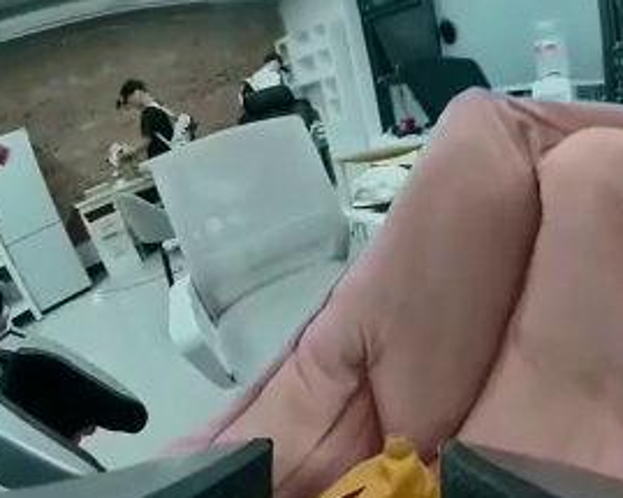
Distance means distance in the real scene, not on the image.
Measured point to point, the point at x=304, y=38 and the point at x=79, y=195 are 309.4 centimeters apart.
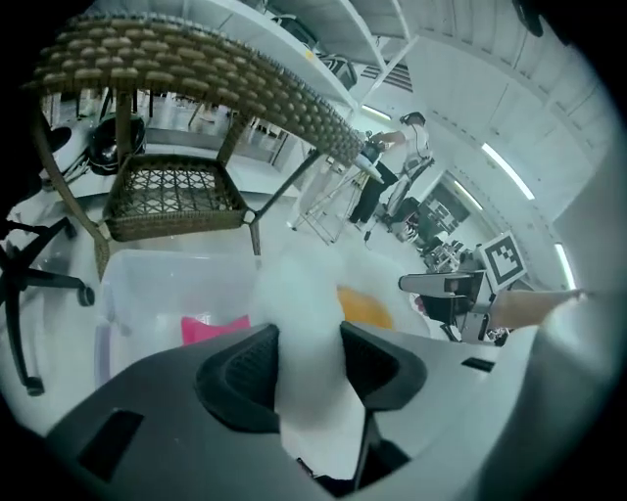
Measured point to point, the point at x=446, y=278 and the point at x=269, y=191 are 110.7 centimeters apart.
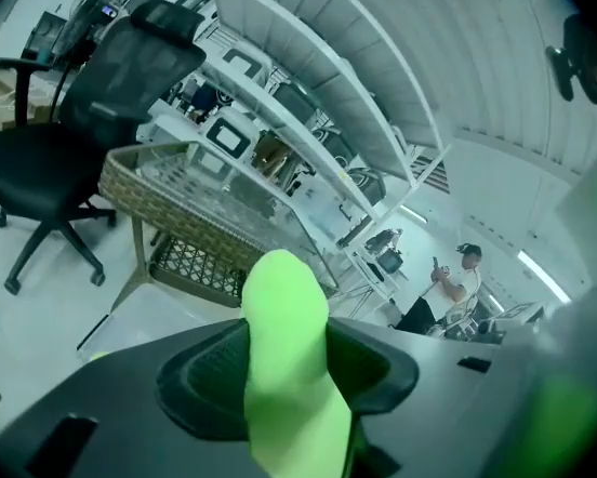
Measured point to point, the point at x=206, y=215 and the point at x=374, y=133 are 122.2 centimeters apart.
